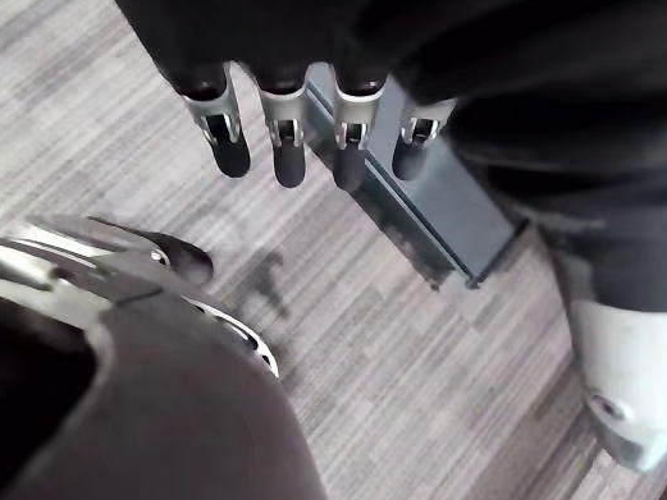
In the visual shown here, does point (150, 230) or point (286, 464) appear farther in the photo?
point (150, 230)

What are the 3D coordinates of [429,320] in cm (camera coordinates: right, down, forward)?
(16.8, 12.3, 67.3)

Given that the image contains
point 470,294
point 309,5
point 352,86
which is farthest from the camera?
point 470,294

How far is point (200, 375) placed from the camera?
0.538 ft

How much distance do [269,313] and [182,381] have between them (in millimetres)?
450

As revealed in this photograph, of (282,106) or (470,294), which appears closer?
(282,106)

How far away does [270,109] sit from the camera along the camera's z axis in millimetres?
137

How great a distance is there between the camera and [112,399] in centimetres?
12.5

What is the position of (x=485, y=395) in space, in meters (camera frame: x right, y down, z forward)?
(0.281, 0.269, 0.700)

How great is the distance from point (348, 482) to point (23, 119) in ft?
2.313

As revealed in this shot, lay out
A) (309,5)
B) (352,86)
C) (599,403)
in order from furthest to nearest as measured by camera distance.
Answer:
(599,403) > (352,86) > (309,5)

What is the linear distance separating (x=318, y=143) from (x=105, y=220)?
0.329m

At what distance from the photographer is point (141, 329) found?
0.172m

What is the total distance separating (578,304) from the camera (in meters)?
0.113

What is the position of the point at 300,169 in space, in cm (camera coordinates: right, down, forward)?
(-1.4, -3.3, 16.4)

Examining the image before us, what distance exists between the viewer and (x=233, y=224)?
590 millimetres

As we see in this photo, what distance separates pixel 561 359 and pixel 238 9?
865mm

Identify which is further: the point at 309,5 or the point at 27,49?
the point at 27,49

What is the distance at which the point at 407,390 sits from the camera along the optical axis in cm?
65.5

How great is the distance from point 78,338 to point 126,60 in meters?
0.540

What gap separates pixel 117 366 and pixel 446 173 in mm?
478

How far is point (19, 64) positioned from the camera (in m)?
0.520

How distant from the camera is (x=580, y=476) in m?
0.759
